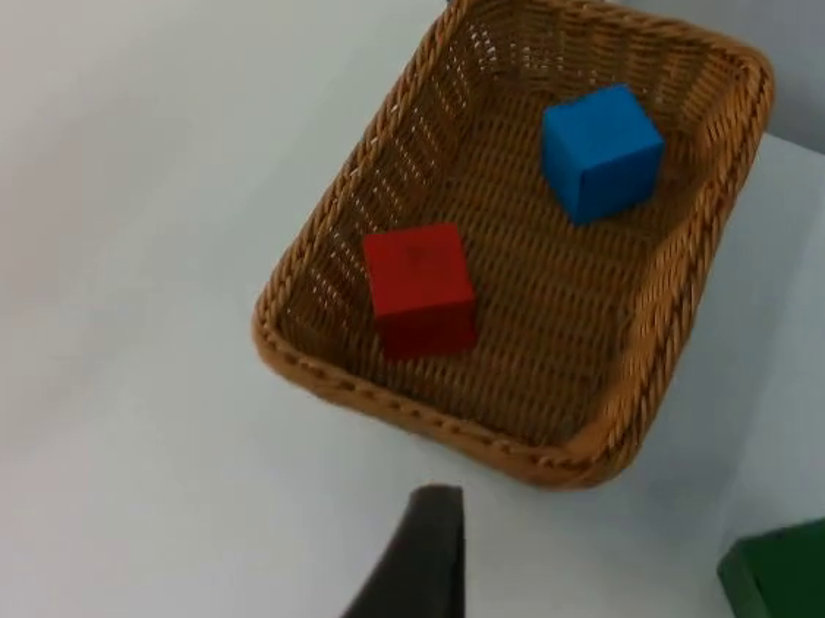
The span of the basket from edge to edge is 197 mm.
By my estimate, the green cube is 373 mm from the camera.
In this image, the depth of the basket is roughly 470 mm.
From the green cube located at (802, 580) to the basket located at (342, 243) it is 269 mm.
